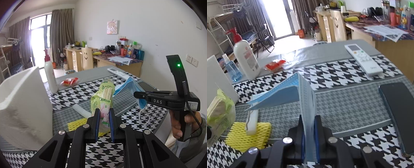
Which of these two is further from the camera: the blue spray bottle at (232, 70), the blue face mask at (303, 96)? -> The blue spray bottle
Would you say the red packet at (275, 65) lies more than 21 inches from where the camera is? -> No
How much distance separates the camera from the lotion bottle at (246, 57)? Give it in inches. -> Approximately 13.1 inches
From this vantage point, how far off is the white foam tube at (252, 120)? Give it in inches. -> Approximately 8.2 inches
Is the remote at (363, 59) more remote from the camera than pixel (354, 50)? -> No
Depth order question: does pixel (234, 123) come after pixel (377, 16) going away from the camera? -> No
